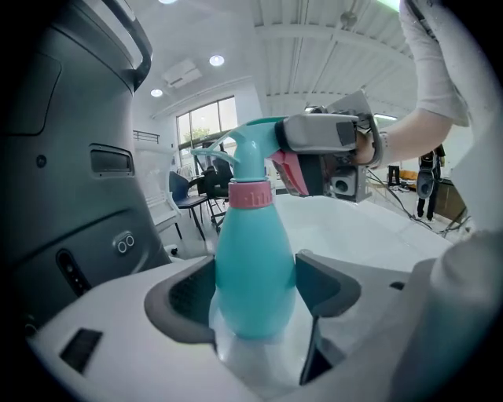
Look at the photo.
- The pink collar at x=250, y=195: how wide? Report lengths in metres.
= 0.020
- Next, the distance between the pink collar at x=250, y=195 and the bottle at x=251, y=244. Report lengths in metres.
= 0.037
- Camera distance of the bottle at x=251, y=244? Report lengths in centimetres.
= 8.6
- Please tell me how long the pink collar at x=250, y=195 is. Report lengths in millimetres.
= 35
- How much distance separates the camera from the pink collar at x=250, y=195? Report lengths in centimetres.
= 9.1
